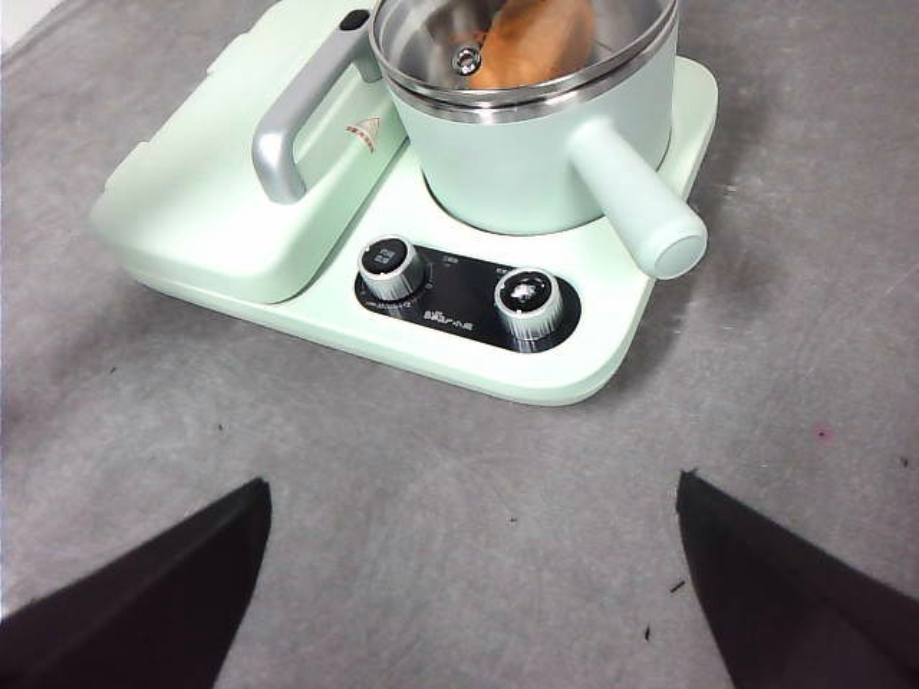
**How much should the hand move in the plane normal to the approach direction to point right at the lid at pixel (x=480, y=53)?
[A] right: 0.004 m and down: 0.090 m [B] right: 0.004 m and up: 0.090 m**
B

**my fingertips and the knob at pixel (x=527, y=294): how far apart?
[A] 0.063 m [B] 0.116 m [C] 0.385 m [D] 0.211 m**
D

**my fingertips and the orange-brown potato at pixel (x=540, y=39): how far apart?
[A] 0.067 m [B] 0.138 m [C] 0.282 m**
C

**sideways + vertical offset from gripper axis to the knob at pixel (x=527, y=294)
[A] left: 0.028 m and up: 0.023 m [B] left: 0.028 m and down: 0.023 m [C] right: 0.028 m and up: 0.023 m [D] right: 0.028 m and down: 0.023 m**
D

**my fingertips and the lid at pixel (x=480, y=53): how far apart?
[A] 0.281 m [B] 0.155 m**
A

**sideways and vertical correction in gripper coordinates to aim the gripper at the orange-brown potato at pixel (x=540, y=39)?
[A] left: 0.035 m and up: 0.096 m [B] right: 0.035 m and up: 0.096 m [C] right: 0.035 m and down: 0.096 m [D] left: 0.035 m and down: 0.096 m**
B

